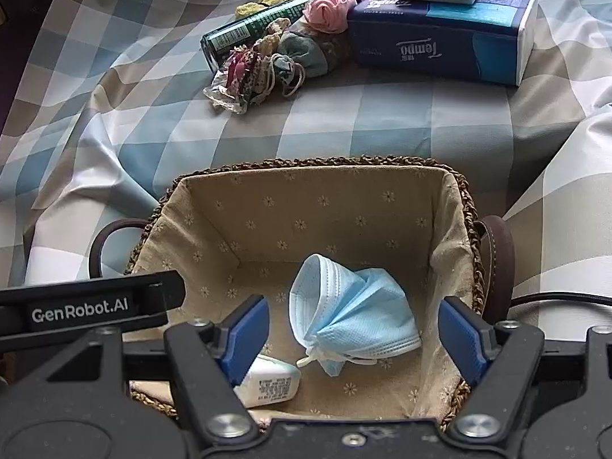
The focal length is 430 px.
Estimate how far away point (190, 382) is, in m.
0.066
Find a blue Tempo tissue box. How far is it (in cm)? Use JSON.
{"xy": [482, 41], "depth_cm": 32.6}
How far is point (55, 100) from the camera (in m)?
0.525
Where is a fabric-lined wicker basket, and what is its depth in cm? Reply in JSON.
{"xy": [239, 229], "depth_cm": 35.8}
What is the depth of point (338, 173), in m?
0.312
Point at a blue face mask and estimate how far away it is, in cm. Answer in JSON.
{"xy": [343, 314], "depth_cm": 27.0}
